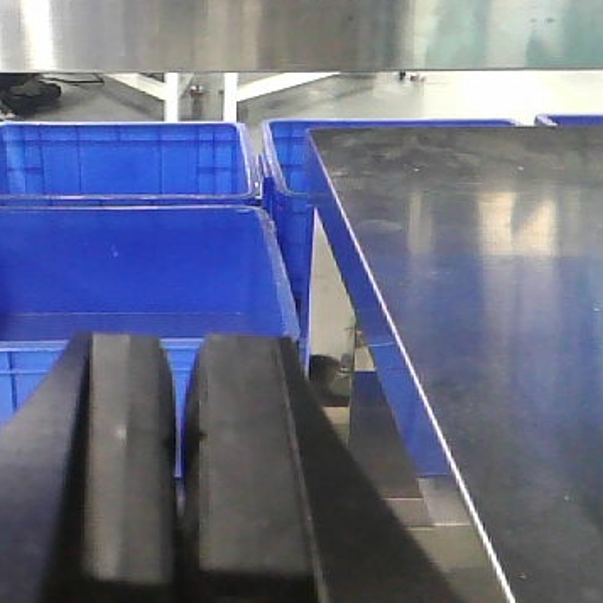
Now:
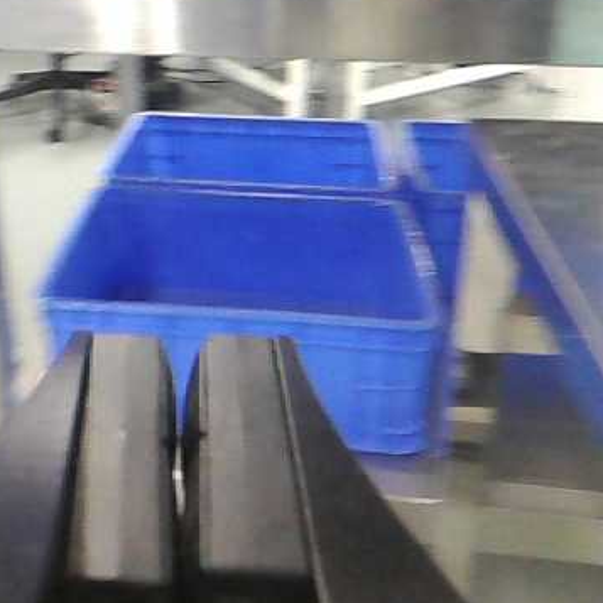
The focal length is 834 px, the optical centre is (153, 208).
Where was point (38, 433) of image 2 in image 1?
on the gripper
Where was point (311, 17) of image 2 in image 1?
[148, 25]
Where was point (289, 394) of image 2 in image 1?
on the gripper
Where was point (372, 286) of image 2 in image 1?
[241, 295]
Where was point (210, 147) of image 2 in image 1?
[73, 157]
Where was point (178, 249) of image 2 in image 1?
[38, 269]
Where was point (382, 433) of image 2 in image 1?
hidden
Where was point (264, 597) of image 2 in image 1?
on the gripper
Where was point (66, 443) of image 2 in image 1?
on the gripper
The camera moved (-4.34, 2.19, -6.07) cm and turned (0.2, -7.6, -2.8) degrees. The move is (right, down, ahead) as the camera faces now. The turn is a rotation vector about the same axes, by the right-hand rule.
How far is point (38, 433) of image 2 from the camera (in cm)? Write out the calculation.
Match in image 1: it moves with the camera, so can't triangulate
Depth ≈ 8.9 cm
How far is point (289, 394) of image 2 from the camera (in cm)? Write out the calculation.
Match in image 1: it moves with the camera, so can't triangulate
Depth ≈ 9.7 cm
